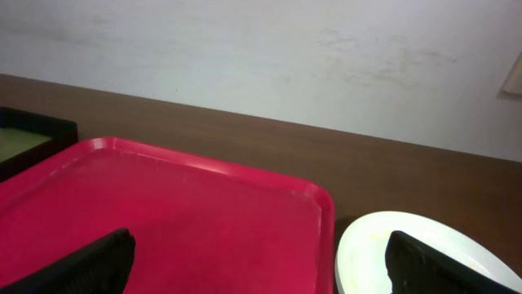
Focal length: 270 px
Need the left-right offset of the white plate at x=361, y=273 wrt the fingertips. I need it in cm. 10.5 centimeters right, approximately.
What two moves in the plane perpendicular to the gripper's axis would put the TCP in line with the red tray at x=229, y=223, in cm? It's 3.7 centimeters left and 15.1 centimeters down in the gripper's frame.
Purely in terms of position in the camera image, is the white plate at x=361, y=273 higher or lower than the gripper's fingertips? In the camera image, the white plate at x=361, y=273 appears lower than the gripper's fingertips.
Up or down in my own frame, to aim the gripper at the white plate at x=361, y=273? Move the gripper down.
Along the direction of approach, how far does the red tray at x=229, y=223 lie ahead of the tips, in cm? 18.5 centimeters.
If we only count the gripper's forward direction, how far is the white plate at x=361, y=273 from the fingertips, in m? Close to 0.120 meters.
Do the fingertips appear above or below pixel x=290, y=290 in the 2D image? The fingertips appear above pixel x=290, y=290 in the 2D image.
